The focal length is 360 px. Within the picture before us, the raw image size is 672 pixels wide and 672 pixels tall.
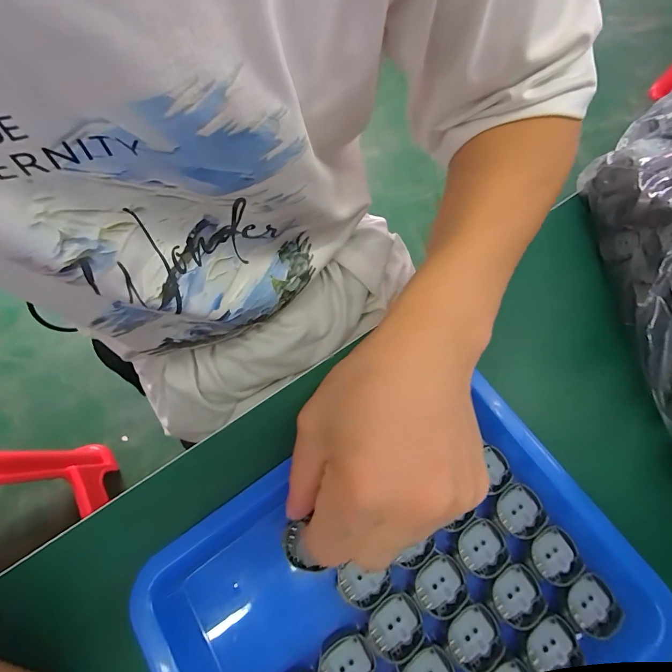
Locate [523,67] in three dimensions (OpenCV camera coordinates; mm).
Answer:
(106, -152, 205)

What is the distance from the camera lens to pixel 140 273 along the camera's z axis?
0.727 ft

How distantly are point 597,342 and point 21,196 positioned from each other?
36.3cm

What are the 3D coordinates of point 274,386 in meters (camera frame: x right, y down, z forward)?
(-0.064, 0.052, 0.375)

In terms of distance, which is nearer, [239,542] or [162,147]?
[162,147]

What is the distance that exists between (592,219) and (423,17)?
0.195 metres

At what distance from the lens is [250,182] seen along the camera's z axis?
0.205 m

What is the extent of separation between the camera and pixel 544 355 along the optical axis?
11.98 inches

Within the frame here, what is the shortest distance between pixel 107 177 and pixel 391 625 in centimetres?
26.9

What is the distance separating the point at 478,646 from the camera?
18.2 cm

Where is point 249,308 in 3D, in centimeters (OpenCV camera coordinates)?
(-6.8, -2.1, 28.5)

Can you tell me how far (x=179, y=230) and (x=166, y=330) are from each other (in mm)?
86

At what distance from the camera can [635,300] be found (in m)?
0.242

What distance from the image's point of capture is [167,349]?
11.80 inches

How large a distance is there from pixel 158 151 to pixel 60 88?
4.1 centimetres

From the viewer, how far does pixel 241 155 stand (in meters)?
0.186

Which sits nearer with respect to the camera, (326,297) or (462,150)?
(462,150)

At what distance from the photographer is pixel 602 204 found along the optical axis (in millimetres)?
273

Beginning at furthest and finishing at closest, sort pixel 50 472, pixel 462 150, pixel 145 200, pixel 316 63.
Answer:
1. pixel 50 472
2. pixel 462 150
3. pixel 145 200
4. pixel 316 63

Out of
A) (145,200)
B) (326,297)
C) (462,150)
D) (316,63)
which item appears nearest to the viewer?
(316,63)

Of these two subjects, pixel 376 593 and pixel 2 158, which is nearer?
pixel 2 158

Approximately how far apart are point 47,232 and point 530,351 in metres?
0.346

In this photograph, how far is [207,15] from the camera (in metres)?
0.136
